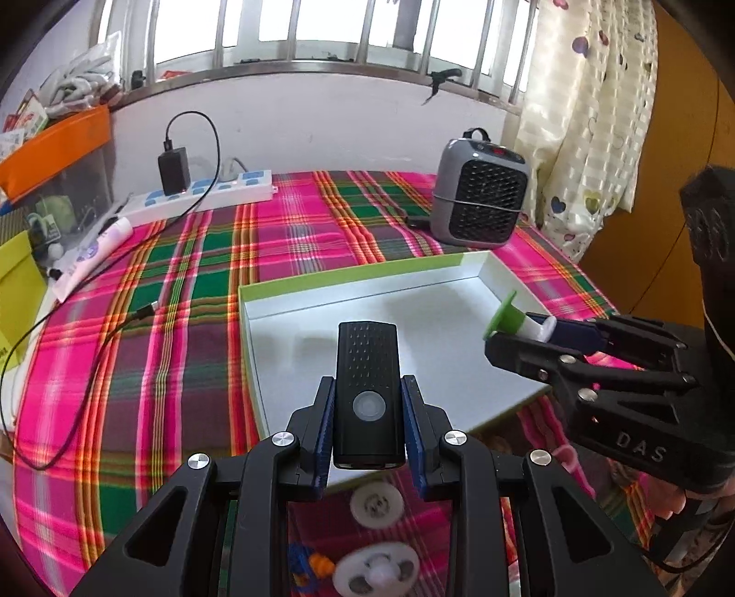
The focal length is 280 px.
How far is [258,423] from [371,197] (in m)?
0.37

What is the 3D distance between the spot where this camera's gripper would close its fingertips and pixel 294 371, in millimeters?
77

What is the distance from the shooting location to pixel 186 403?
0.516 feet

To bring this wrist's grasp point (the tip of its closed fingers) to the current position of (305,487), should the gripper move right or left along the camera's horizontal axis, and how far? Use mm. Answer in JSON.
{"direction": "left", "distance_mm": 17}

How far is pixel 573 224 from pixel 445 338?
724 mm

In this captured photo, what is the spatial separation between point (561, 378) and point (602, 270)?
3.524 ft

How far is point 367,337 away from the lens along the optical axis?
127 millimetres

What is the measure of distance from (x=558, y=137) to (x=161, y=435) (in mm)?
904

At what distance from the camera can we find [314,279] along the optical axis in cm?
21.3

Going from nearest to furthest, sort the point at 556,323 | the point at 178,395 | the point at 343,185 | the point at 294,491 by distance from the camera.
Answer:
the point at 294,491 < the point at 556,323 < the point at 178,395 < the point at 343,185

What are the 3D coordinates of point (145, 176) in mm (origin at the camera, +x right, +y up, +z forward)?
(-447, 273, 388)

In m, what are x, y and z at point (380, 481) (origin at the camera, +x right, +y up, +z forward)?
(0.007, -0.089, 0.129)

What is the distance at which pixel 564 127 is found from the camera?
47.8cm

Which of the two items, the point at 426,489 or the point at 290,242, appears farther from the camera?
the point at 290,242

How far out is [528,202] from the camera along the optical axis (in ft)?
2.17

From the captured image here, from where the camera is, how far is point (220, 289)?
0.766 ft

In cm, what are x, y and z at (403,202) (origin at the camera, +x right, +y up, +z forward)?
(5.5, 16.9, 41.1)

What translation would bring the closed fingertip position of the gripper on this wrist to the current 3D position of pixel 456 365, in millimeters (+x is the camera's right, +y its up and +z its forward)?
(69, -6, 78)

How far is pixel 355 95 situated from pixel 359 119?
0.06 m

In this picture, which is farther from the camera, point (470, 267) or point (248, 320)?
point (470, 267)

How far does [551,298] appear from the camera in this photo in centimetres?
29.2

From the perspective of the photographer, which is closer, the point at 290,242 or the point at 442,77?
the point at 290,242

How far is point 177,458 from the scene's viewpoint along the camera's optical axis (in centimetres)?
13.1

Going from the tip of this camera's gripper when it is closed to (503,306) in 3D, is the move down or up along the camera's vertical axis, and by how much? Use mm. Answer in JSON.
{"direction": "up", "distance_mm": 37}

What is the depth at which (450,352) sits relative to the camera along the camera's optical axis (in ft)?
0.71

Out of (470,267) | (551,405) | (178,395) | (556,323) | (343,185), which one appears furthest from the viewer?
(343,185)

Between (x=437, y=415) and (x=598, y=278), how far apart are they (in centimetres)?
112.8
